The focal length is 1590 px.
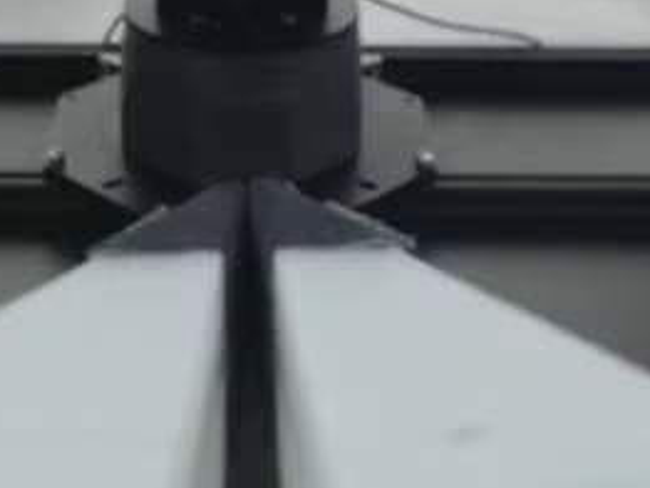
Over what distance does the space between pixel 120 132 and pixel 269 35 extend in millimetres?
119

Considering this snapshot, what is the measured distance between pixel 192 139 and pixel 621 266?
214 mm

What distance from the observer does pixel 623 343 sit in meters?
0.71

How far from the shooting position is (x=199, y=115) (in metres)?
0.76

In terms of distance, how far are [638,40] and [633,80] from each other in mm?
75

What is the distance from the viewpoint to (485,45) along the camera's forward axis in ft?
3.22

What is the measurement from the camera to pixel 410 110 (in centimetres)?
84.2

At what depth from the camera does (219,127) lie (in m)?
0.76

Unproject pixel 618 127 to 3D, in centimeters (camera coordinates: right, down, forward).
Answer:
(16.4, -6.6, 89.1)

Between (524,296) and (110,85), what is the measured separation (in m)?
0.28

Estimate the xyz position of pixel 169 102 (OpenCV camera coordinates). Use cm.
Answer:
(-7.5, -6.8, 76.0)

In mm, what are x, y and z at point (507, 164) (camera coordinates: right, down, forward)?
(97, -43, 848)

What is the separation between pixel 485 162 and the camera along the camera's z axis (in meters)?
0.85

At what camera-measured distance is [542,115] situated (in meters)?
0.90

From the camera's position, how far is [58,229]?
78.0 centimetres

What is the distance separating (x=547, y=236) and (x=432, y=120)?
5.34 inches

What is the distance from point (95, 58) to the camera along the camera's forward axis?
0.93 metres
